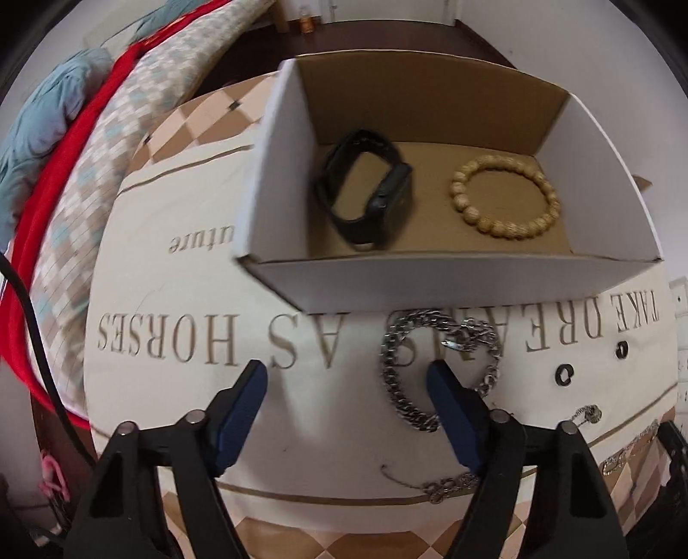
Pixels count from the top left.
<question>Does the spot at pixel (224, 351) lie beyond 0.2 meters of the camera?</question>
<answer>no</answer>
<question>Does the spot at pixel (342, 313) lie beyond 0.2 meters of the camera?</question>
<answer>no</answer>
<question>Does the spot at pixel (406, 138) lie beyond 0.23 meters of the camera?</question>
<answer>no</answer>
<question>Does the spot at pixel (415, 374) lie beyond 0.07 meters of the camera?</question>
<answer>yes</answer>
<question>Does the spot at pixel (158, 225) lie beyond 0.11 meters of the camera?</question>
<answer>yes</answer>
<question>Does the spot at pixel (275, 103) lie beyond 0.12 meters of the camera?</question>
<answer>no</answer>
